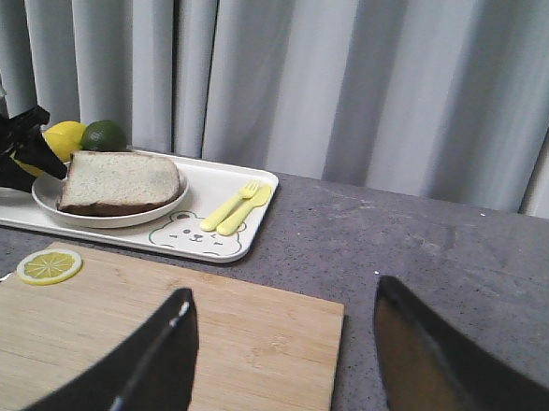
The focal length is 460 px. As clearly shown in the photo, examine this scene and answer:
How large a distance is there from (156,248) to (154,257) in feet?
0.038

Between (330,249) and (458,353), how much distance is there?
1.672 ft

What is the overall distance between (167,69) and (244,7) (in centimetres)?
16.5

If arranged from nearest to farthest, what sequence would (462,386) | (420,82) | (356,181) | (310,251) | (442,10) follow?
1. (462,386)
2. (310,251)
3. (442,10)
4. (420,82)
5. (356,181)

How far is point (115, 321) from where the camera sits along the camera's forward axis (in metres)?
0.416

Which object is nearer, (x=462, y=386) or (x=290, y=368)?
(x=462, y=386)

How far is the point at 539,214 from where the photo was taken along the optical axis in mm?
725

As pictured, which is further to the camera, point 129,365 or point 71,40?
point 71,40

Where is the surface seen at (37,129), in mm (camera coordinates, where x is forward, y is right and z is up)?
(582, -296, 96)

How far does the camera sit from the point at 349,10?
2.183 feet

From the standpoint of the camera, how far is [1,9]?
2.573ft

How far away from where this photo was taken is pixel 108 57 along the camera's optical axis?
2.621 feet

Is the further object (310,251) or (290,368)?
(310,251)

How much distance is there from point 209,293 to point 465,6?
52.3 cm

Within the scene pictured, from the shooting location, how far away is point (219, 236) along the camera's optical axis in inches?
22.87

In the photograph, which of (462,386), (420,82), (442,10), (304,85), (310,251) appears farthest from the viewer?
(304,85)

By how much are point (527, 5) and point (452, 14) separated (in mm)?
103

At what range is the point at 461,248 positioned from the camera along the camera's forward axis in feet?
2.030

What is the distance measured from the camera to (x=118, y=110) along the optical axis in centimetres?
85.1

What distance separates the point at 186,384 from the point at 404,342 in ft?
0.150

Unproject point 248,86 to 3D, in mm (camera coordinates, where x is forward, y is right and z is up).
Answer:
(767, -44, 200)

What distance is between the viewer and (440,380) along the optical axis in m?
0.071

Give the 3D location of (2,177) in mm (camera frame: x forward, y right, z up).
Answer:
(586, -341, 35)
